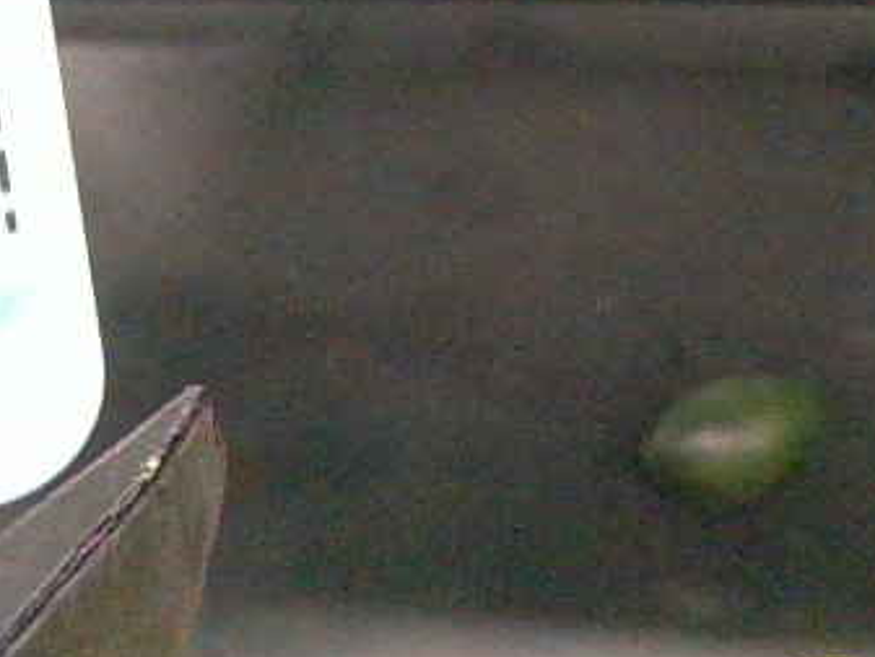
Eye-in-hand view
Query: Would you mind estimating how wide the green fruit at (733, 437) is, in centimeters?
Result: 7.8cm
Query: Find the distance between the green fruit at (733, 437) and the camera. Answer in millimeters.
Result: 483mm
